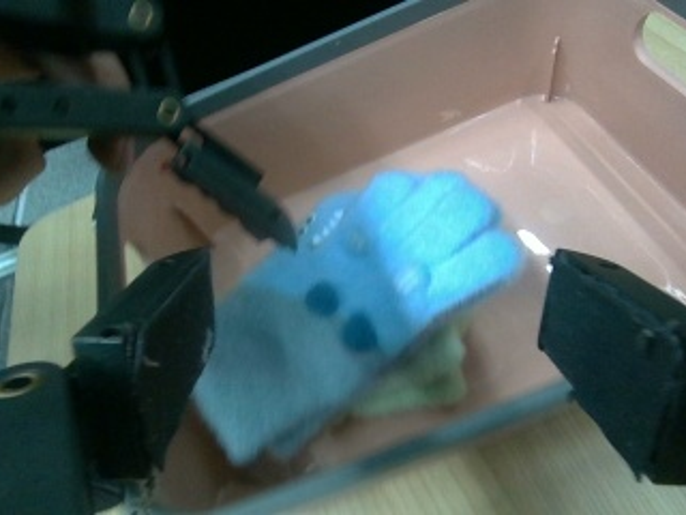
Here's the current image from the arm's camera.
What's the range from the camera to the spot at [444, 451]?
About 0.130 metres.

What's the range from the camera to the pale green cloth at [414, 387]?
About 0.195 metres.

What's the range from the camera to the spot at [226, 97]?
About 0.238 metres.

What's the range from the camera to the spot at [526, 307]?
About 0.227 metres.

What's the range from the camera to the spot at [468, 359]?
About 0.221 metres.

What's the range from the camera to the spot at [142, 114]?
About 0.113 metres.

